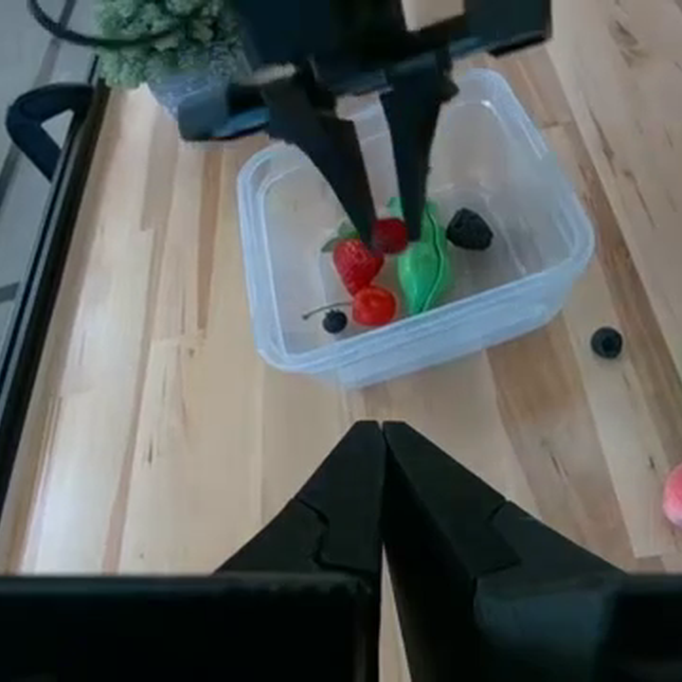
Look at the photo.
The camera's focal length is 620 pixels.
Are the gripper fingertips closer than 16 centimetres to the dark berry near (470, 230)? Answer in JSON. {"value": false}
